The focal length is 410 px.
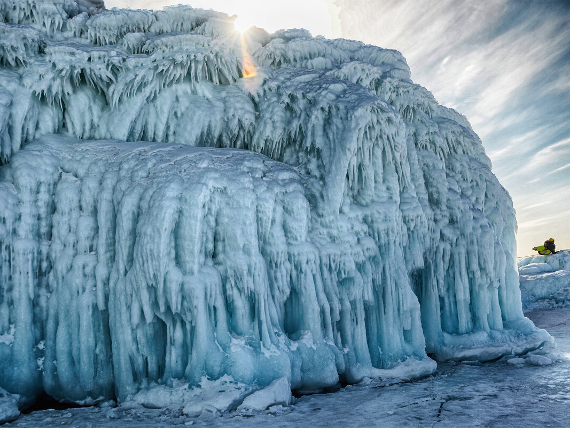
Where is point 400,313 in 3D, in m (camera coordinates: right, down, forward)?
(3.30, 2.84, 11.64)

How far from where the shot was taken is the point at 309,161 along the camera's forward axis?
12393 millimetres

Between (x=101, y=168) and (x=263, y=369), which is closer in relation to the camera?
(x=263, y=369)

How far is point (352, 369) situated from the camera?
1054 cm

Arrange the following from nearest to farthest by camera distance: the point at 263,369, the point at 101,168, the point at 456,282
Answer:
1. the point at 263,369
2. the point at 101,168
3. the point at 456,282

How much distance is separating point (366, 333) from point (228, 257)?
4.67m

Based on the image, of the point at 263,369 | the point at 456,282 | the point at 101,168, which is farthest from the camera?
the point at 456,282

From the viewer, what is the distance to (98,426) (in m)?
7.53

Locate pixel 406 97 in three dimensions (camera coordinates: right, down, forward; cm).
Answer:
(435, -417, 1453)

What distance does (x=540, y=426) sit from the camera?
6871mm

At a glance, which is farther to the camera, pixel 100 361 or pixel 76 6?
pixel 76 6

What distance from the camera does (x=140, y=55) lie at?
1281 centimetres

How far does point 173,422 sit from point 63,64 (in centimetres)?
1045

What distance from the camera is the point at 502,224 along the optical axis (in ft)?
50.4

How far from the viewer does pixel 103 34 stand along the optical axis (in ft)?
45.5

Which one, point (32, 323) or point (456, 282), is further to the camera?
point (456, 282)

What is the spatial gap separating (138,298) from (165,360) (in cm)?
153

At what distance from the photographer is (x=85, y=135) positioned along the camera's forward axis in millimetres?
12664

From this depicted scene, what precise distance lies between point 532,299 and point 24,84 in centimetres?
2548

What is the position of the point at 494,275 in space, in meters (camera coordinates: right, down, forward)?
(6.91, 2.01, 13.42)

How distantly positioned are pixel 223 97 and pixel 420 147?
709cm

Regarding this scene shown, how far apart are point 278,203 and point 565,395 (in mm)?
7597

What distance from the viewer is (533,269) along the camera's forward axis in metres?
25.2
